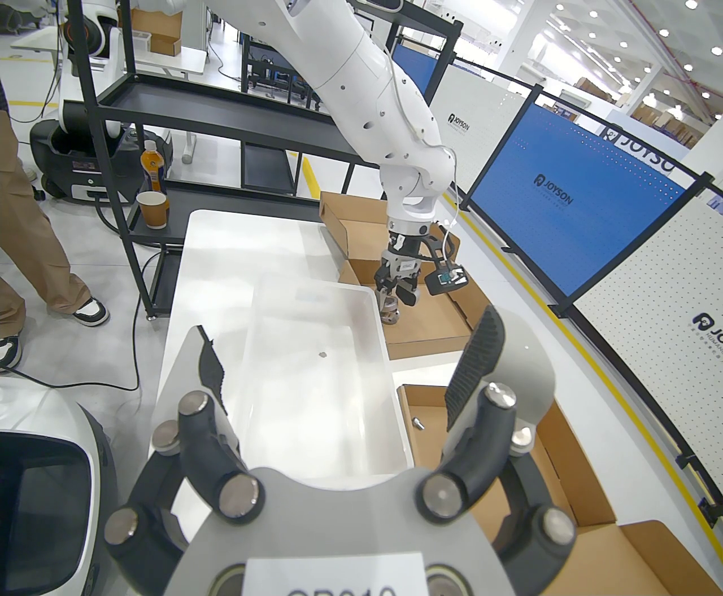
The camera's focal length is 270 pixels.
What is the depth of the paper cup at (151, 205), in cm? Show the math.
Physical span ≈ 10.8 cm
Opposite edges: (151, 191), (152, 228)
Span in pixels = √((152 − 151)² + (228 − 191)²) = 37 px
Depth = focal length × physical span / span in pixels = 270 × 10.8 / 37 = 78.8 cm
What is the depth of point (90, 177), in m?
1.14
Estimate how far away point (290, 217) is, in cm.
100.7
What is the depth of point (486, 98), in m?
2.36
